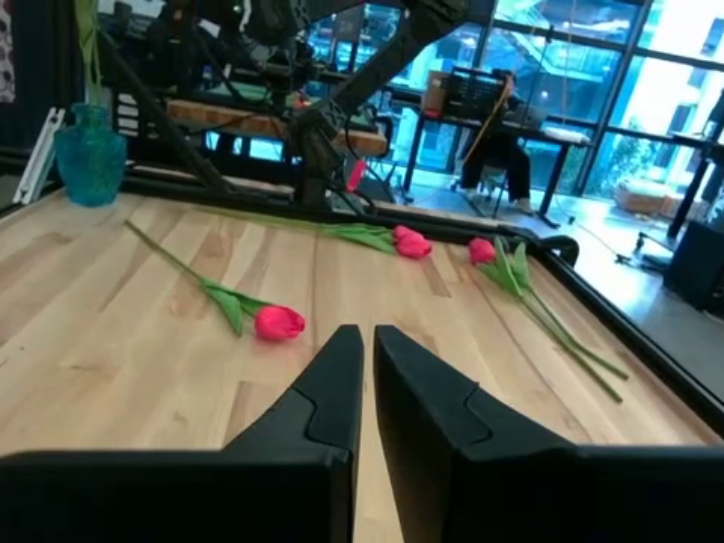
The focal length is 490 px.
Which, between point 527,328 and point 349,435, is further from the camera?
point 527,328

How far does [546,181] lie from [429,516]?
14.125 feet

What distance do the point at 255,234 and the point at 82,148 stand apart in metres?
0.24

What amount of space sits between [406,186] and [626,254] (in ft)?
5.31

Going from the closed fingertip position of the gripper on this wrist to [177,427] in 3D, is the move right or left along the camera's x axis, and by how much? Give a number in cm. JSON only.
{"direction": "left", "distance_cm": 12.3}

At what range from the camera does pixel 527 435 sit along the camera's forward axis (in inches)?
2.47

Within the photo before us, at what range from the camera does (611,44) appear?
3730mm

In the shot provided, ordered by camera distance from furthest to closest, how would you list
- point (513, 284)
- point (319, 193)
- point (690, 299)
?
point (690, 299) > point (319, 193) > point (513, 284)

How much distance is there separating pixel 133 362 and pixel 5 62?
79.8 centimetres

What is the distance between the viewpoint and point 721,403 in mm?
443

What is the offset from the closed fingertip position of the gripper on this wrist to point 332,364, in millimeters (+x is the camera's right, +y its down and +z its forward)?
(-8, -3, -26)

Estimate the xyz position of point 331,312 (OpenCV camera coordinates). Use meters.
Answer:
(-0.032, 0.041, 0.493)

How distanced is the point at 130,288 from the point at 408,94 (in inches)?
132.97

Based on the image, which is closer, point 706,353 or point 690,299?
point 706,353

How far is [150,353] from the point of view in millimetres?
375

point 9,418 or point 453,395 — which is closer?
point 453,395

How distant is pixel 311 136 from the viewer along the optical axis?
0.70 meters

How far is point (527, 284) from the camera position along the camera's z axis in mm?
651

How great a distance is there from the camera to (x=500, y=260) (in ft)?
2.26

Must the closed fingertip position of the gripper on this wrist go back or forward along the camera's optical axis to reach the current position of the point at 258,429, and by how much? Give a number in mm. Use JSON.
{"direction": "back", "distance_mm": 48}

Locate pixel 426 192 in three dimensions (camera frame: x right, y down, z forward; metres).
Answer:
(0.464, -0.580, 3.643)

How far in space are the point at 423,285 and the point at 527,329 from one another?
128mm

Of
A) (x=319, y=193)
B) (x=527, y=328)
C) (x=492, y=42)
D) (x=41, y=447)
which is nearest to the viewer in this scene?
(x=41, y=447)

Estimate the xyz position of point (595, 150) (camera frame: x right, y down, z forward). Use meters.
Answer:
(1.824, -0.954, 3.963)

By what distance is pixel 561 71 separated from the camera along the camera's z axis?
3.79m

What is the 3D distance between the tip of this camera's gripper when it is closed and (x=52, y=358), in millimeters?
334

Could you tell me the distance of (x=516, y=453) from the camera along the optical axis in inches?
2.28
